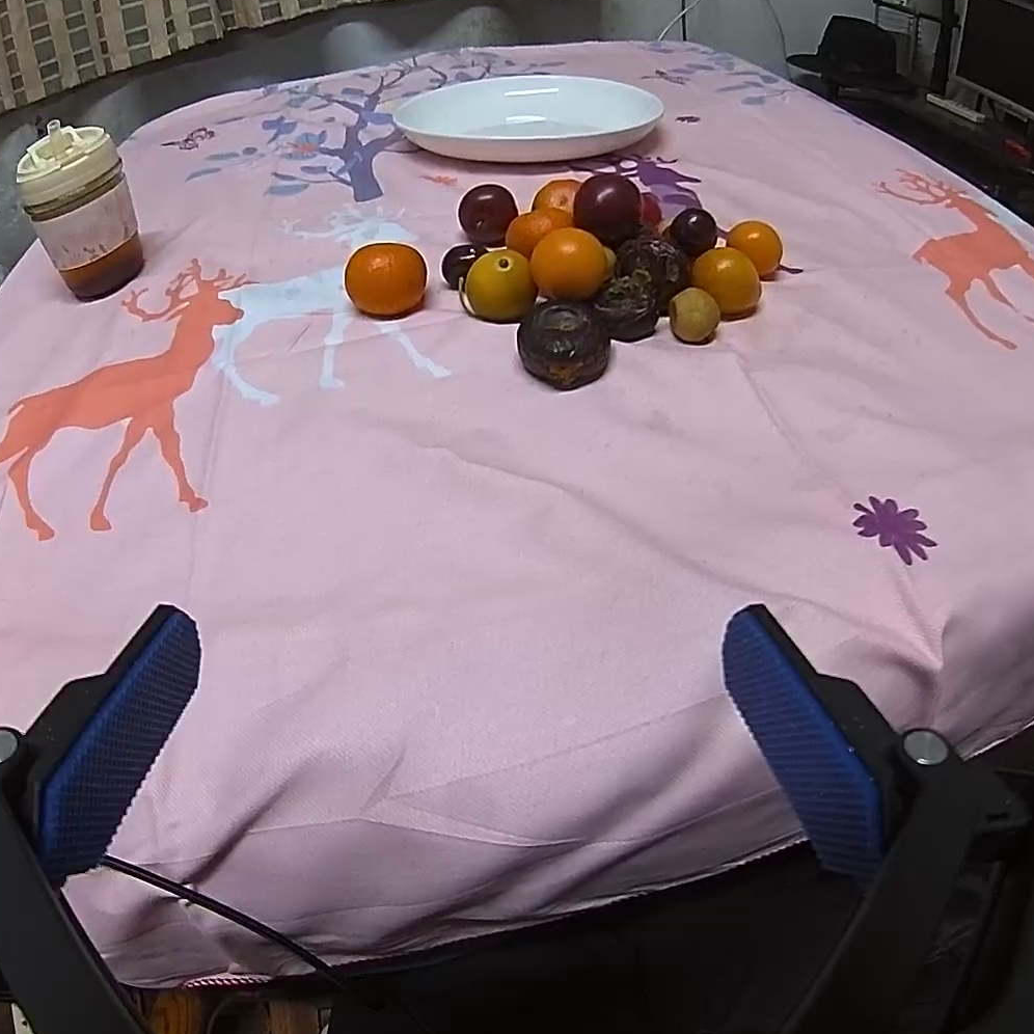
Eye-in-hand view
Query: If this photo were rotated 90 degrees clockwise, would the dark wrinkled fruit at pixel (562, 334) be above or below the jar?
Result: below
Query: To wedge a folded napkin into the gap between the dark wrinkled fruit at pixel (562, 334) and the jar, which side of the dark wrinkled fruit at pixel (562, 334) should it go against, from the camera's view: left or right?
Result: left
